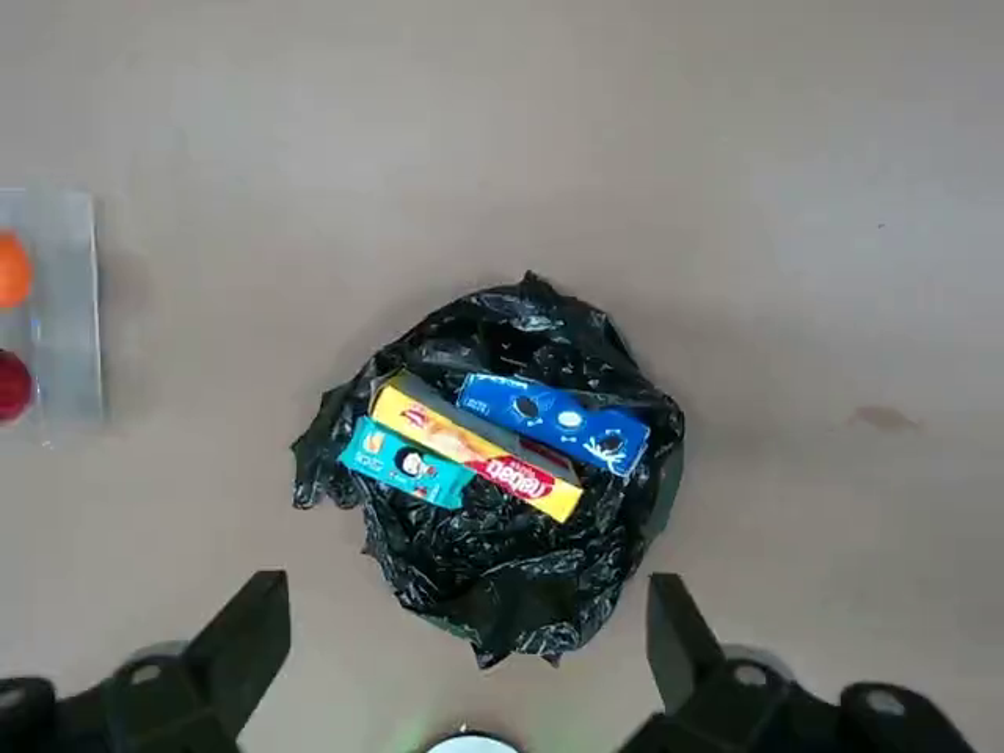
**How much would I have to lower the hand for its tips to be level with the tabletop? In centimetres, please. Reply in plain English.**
The tips are 46 cm up.

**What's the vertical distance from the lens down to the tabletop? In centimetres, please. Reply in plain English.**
The camera is at 59 cm.

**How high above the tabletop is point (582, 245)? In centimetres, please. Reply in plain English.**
Its height is 0 cm.

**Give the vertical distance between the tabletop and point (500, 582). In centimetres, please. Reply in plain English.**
It's 3 cm up.

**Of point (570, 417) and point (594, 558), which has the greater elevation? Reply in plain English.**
It's point (570, 417).

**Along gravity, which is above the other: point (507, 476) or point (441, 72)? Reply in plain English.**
Point (507, 476) is higher.

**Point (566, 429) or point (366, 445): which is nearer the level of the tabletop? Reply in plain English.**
It's point (366, 445).

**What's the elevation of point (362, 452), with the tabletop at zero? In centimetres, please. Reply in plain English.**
Its height is 4 cm.

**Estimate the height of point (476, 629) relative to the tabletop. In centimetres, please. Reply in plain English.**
Its height is 7 cm.

